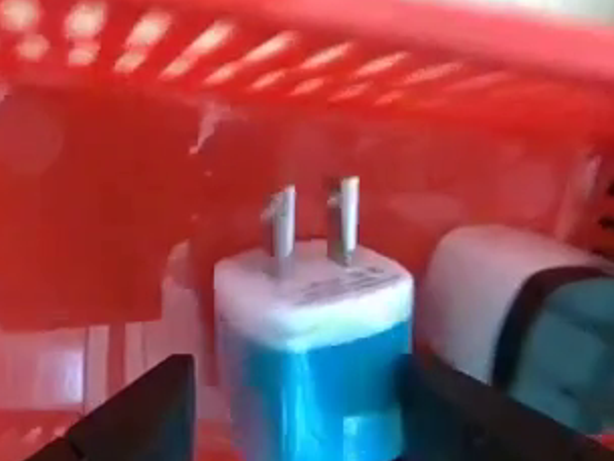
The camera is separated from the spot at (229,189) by 118 mm.
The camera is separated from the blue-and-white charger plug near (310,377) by 100 mm.
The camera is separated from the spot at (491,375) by 114 mm.
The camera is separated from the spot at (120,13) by 60 mm.
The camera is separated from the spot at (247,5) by 57 mm.
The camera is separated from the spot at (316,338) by 100 mm.
